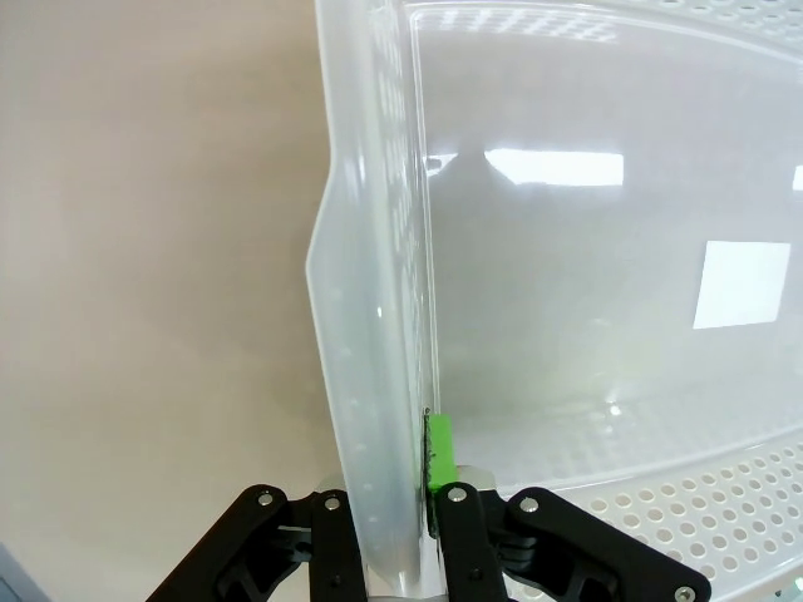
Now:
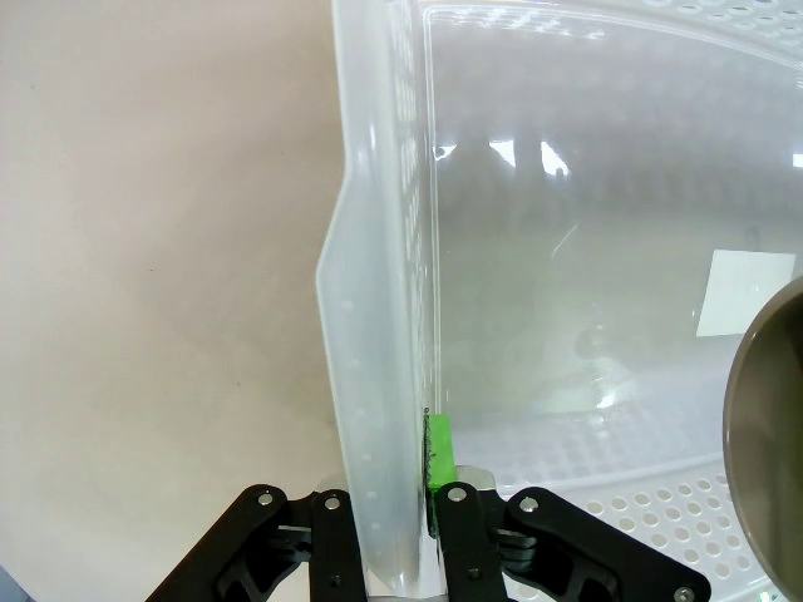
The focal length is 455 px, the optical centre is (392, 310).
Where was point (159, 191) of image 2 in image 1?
[422, 145]
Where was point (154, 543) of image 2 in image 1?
hidden
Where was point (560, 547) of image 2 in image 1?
on the gripper
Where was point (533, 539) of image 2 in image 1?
on the gripper
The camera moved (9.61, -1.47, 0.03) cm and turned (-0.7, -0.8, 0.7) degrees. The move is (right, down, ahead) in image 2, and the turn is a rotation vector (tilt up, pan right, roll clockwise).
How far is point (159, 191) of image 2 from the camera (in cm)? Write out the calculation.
In image 1: (422, 145)
Lens distortion: too large to triangulate
Depth ≈ 14.6 cm
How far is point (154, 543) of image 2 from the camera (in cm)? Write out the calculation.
In image 1: hidden, so can't triangulate
Depth ≈ 22.1 cm
